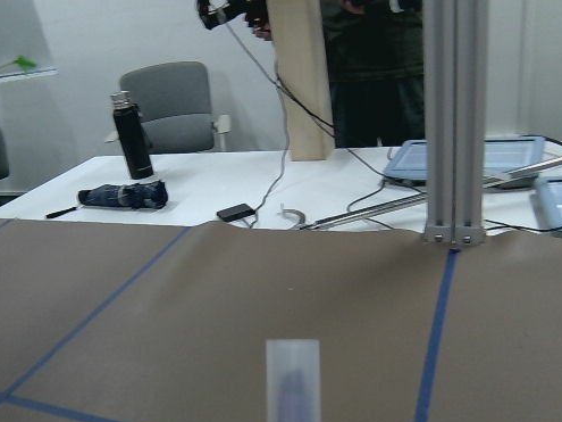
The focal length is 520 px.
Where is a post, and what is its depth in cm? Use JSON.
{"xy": [453, 126], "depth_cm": 57.8}
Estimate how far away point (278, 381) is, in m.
0.141
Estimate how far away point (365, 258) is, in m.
0.654
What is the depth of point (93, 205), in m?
1.300
